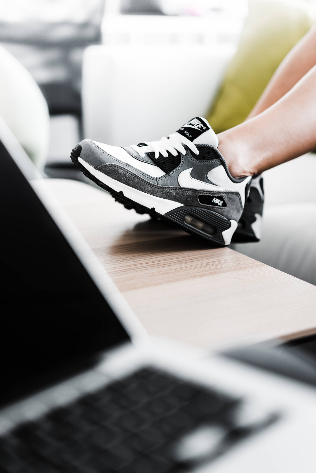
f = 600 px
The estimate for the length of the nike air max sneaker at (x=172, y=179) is 282 mm.
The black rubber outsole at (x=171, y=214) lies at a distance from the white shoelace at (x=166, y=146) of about 115 mm.
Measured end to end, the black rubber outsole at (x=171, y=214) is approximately 262 mm.
